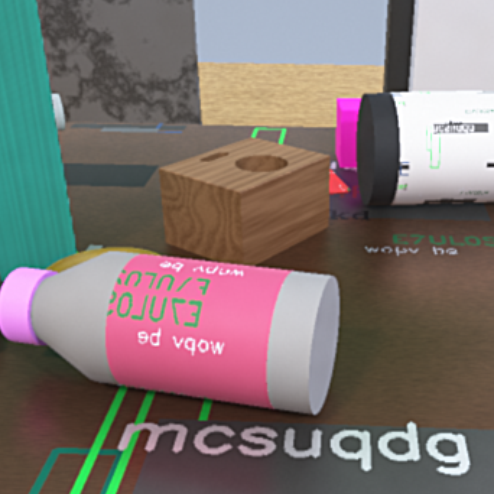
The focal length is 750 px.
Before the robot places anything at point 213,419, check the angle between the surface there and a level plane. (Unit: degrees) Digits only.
0
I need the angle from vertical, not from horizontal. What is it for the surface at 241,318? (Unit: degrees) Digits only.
44
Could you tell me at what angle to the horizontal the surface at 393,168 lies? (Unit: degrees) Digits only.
89
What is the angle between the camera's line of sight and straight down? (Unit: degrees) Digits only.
66
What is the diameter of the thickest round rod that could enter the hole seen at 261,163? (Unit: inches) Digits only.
1
